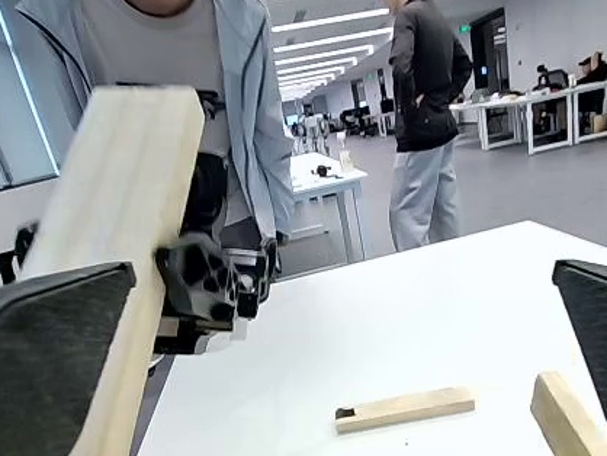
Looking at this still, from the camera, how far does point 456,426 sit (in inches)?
15.63

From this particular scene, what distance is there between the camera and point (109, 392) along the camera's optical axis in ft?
0.40

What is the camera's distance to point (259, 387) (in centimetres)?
53.8

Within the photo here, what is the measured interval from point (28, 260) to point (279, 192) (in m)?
0.77

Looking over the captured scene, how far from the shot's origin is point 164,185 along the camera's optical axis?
0.16 meters

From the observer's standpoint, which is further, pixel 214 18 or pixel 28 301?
pixel 214 18

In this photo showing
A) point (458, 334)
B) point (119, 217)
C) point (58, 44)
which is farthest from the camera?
point (58, 44)

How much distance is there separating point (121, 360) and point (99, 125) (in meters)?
0.09

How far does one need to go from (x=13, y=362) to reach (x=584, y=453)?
0.638ft

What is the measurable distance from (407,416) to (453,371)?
95mm

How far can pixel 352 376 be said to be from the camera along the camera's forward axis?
51.4 centimetres

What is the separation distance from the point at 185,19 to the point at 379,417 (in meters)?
0.78

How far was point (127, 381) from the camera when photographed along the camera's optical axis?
12.7 cm

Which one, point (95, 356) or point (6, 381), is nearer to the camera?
point (6, 381)

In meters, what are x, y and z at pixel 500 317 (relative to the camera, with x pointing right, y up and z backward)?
(0.261, -0.119, -0.566)

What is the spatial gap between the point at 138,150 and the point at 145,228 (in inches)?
1.35

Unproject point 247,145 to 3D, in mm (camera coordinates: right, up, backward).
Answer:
(-108, 161, -884)

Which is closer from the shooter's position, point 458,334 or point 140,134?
point 140,134

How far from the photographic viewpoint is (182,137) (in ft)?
0.57

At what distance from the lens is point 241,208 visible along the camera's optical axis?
36.50 inches

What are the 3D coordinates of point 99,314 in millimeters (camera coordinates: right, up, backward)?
(-40, -17, -90)

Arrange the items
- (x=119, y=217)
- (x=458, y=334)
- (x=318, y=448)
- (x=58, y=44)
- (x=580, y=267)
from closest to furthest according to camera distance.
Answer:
1. (x=580, y=267)
2. (x=119, y=217)
3. (x=318, y=448)
4. (x=458, y=334)
5. (x=58, y=44)

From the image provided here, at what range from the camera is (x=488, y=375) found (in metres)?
0.46
